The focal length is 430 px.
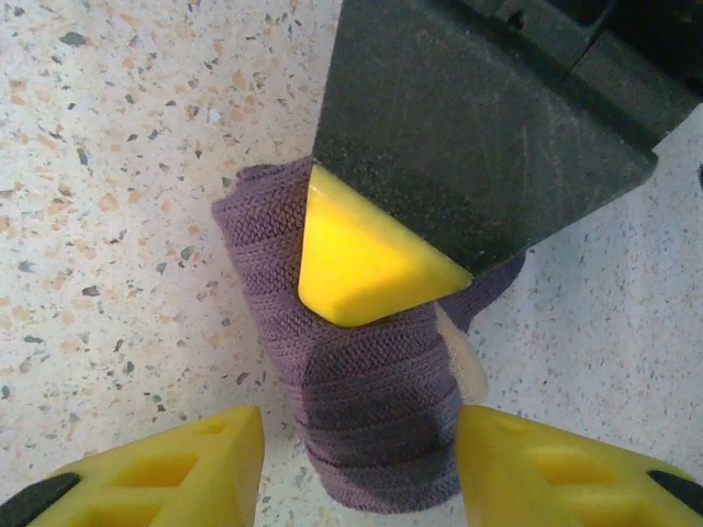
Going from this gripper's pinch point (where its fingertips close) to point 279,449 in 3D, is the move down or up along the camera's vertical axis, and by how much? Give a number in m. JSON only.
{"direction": "down", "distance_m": 0.021}

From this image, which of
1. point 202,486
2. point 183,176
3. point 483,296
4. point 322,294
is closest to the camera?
point 202,486

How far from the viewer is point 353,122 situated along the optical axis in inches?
2.84

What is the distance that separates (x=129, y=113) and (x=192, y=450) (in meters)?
0.09

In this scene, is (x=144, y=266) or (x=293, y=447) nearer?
(x=144, y=266)

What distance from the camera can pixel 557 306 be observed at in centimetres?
19.9

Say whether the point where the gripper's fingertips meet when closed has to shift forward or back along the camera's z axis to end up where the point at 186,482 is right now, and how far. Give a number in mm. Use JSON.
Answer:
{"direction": "back", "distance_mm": 31}

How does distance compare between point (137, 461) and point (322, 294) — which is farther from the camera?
point (322, 294)

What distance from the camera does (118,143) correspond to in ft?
0.36

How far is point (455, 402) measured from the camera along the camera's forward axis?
10.4 centimetres

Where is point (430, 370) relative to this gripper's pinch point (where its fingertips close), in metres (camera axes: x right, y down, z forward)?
(0.016, -0.011, 0.006)

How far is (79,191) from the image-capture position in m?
0.10

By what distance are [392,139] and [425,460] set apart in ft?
0.23

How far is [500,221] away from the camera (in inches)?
2.87

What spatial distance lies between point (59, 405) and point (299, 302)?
0.06 meters

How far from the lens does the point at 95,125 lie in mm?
107

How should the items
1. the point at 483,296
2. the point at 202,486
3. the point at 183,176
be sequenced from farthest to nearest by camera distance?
the point at 483,296, the point at 183,176, the point at 202,486

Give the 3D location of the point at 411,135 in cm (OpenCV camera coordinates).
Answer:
(1.0, -2.2, 7.1)

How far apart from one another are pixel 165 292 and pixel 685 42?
0.12 meters

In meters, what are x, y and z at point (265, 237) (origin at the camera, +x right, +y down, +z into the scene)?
(-0.019, -0.007, 0.095)

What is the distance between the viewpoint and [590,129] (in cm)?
6.6

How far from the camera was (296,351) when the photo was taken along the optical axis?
0.326ft

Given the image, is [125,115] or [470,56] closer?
[470,56]

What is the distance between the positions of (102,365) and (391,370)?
0.237 ft

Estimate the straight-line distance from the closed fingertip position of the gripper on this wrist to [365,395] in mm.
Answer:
7

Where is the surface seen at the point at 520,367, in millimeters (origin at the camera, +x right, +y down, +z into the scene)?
(72, 43, 186)

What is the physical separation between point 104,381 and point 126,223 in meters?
0.04
